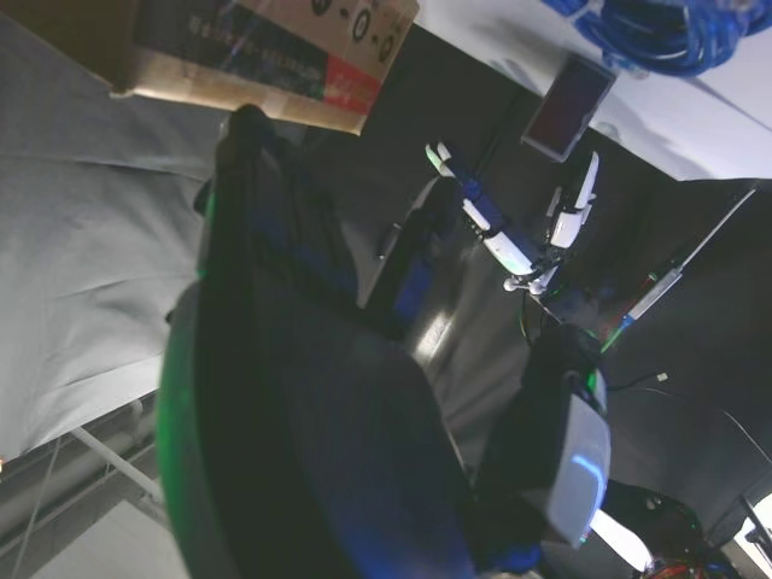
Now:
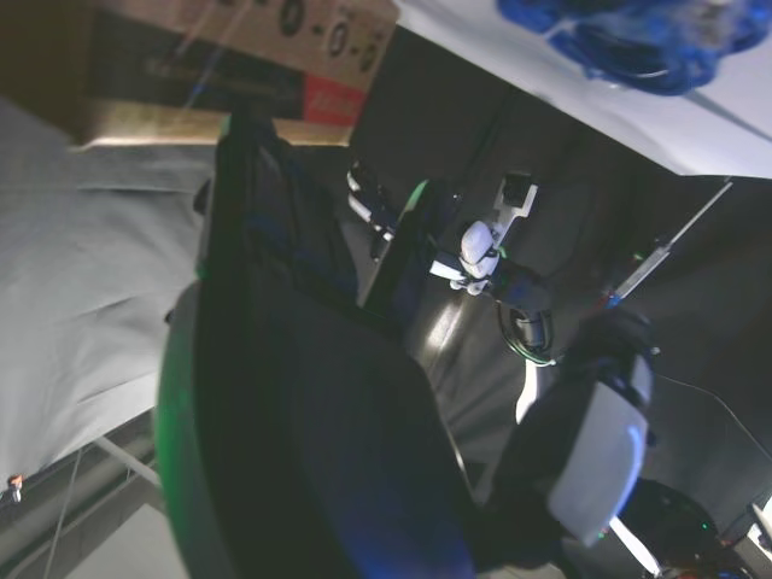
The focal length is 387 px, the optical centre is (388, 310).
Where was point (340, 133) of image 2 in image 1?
[355, 120]
